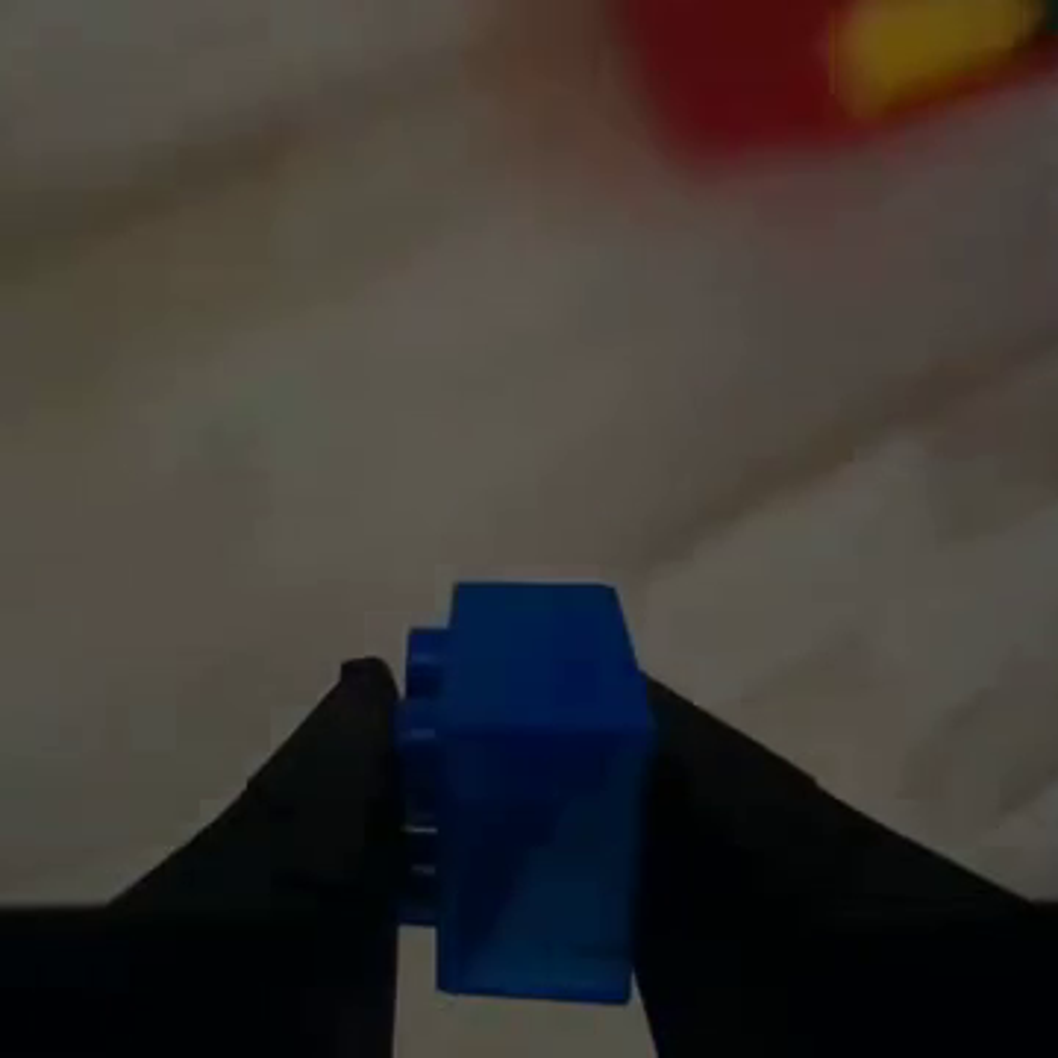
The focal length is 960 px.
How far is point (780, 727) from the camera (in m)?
0.280
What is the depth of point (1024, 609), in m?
0.310
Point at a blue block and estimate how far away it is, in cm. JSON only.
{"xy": [524, 721], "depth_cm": 8.2}
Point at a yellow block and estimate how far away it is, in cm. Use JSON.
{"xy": [918, 45], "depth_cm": 24.3}
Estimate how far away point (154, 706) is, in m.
0.214
